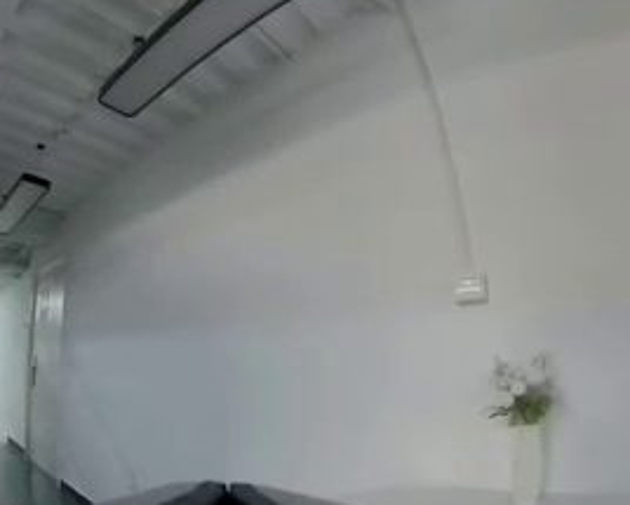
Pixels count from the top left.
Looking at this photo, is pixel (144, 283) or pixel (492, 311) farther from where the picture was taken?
pixel (144, 283)
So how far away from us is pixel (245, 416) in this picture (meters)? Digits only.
1.33
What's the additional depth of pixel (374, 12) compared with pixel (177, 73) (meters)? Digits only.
0.22
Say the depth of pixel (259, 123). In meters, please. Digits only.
1.71
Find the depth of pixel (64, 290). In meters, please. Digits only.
2.73
